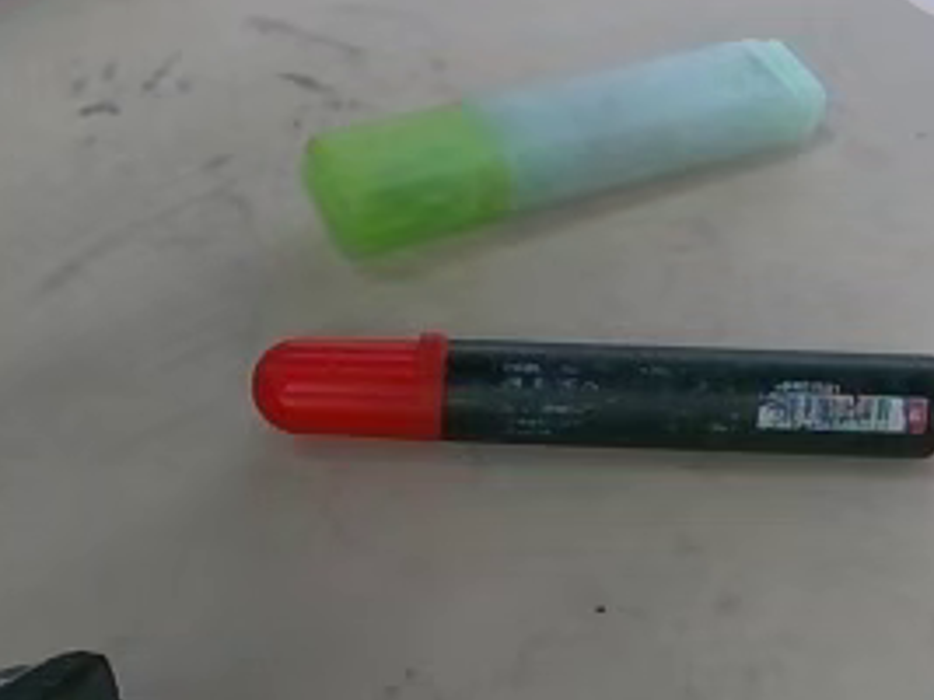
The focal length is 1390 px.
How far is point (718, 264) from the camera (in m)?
0.23
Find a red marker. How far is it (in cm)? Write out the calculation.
Position in the image: (404, 390)
Opposite edges: (610, 447), (613, 349)
Size in pixels = √((613 − 610)² + (447 − 349)²) = 98 px
Actual size ≈ 1.5 cm
Distance from the camera = focal length × actual size ÷ size in pixels = 1390 × 1.5 ÷ 98 = 21.3 cm
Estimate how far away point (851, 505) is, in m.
0.21
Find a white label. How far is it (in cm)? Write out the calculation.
Position in the image: (816, 407)
Opposite edges: (760, 407), (928, 407)
Size in pixels = 928 − 760 = 168 px
Actual size ≈ 2.5 cm
Distance from the camera = focal length × actual size ÷ size in pixels = 1390 × 2.5 ÷ 168 = 20.7 cm
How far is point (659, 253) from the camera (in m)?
0.23
